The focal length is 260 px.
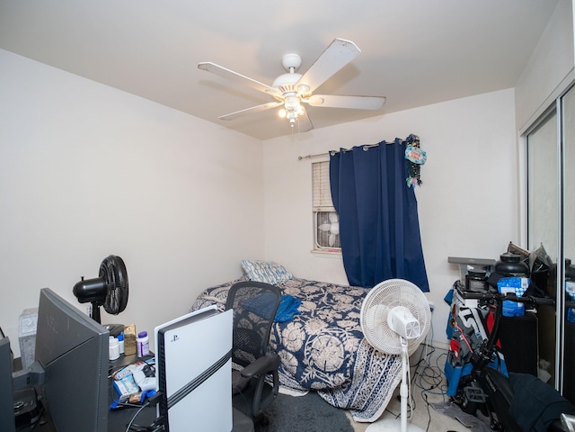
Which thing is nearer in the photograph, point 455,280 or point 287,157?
point 455,280

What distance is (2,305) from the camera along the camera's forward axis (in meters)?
1.70

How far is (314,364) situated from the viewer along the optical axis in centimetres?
207

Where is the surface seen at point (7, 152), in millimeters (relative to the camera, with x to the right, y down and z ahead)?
(-1887, -427, 1752)

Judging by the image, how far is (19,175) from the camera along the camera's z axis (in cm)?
180

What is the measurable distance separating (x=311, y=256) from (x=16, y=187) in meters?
2.98

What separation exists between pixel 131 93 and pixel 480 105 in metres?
3.39

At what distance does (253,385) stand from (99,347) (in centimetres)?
126

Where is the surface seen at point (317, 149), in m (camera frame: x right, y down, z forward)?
(0.41, -0.91, 3.58)

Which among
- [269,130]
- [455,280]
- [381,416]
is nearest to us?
[381,416]

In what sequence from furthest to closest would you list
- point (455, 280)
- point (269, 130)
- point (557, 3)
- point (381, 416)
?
point (269, 130), point (455, 280), point (381, 416), point (557, 3)

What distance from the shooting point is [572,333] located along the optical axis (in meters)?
1.43

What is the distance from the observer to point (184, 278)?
2.86m

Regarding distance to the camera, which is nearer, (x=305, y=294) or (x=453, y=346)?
(x=453, y=346)

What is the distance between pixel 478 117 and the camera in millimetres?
2627

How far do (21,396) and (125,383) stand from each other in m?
0.36

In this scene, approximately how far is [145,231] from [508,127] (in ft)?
12.0

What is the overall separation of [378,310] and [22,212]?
2479 mm

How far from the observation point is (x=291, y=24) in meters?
1.57

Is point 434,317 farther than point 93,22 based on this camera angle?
Yes

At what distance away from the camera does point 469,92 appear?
2551 mm

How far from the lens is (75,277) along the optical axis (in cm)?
204

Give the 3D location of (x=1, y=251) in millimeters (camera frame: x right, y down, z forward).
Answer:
(-1886, 234, 1713)
